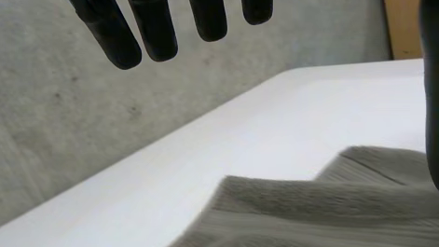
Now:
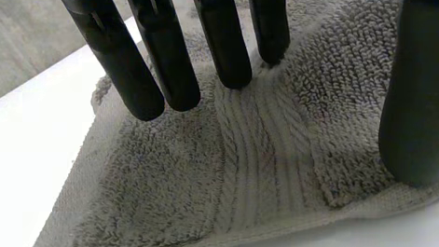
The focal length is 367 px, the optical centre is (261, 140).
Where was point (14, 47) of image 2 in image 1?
[29, 176]
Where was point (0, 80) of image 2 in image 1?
[8, 208]
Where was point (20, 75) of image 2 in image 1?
[27, 203]
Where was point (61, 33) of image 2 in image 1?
[76, 162]
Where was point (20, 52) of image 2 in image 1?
[33, 181]
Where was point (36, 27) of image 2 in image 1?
[54, 158]
